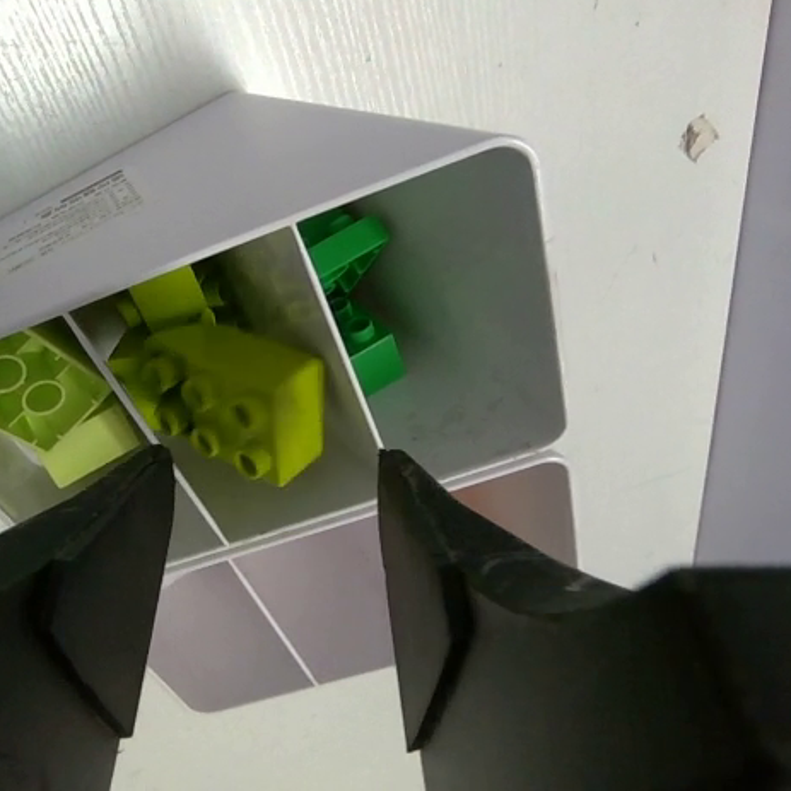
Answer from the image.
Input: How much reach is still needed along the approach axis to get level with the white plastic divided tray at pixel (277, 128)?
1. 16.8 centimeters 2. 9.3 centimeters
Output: 2
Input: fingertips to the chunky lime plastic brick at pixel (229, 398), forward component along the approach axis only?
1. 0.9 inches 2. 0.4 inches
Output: 1
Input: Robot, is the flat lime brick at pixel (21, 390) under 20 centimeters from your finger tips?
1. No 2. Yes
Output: 2
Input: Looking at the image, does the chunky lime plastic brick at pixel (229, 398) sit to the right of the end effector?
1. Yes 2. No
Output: 2
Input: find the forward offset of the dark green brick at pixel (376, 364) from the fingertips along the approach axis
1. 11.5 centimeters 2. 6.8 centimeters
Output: 2
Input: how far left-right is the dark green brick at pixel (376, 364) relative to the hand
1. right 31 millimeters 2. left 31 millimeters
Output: 1
